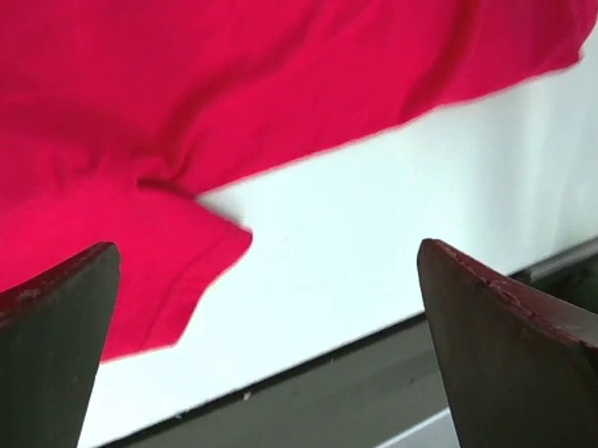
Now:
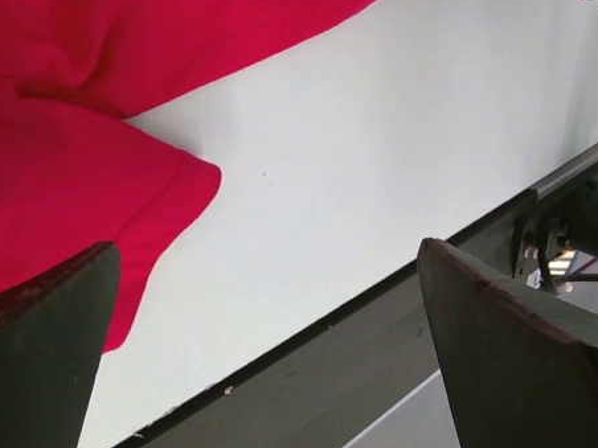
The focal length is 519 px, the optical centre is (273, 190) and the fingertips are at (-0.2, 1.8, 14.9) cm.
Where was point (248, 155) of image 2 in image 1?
[275, 226]
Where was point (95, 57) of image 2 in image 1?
[181, 161]
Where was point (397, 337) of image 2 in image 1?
[392, 381]
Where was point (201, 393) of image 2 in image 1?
[227, 394]
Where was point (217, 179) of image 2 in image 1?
[249, 241]
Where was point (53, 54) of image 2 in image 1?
[155, 160]
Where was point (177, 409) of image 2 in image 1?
[208, 403]
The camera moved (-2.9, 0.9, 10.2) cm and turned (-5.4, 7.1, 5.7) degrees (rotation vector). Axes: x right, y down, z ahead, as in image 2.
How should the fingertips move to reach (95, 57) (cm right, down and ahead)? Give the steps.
Same point in image 1: (181, 161)
Lens distortion: small
With the camera's turn undone = (181, 161) rotated by (5.4, -7.1, -5.7) degrees = (107, 123)
Disparity in y = 123 - 57 = 66 px
Pixels from centre = 123 - 190 = -67 px
Depth = (focal length · move down - pixels from centre · move ahead) / disparity = (519 · 0.9 - (-67) · 10.2) / 66 = (467.1 - (-683.4)) / 66 = 1150.5 / 66 = 17.4 cm
Right of the camera = (x - centre x) · depth / focal length = (95 - 273) · 17.4 / 519 = -6.0 cm
Down from the camera = (y - centre y) · depth / focal length = (57 - 190) · 17.4 / 519 = -4.5 cm
From the fingertips = (right, down, depth) - fingertips = (-6.0, -4.5, 17.4) - (-0.2, 1.8, 14.9) = (-5.8, -6.3, 2.5) cm
Between the fingers? no
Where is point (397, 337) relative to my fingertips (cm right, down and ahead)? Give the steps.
Same point in image 1: (392, 381)
Lens distortion: small
With the camera's turn undone = (392, 381) rotated by (5.4, -7.1, -5.7) degrees = (339, 315)
Disparity in x = 339 - 397 = -58 px
Pixels from centre = 339 - 273 = 66 px
Depth = (focal length · move right - pixels from centre · move ahead) / disparity = (519 · (-2.9) - 66 · 10.2) / (-58) = (-1505.1 - 673.2) / (-58) = -2178.3 / (-58) = 37.6 cm
Right of the camera = (x - centre x) · depth / focal length = (397 - 273) · 37.6 / 519 = 9.0 cm
Down from the camera = (y - centre y) · depth / focal length = (337 - 190) · 37.6 / 519 = 10.6 cm
From the fingertips = (right, down, depth) - fingertips = (9.0, 10.6, 37.6) - (-0.2, 1.8, 14.9) = (9.2, 8.8, 22.7) cm
Between the fingers? no
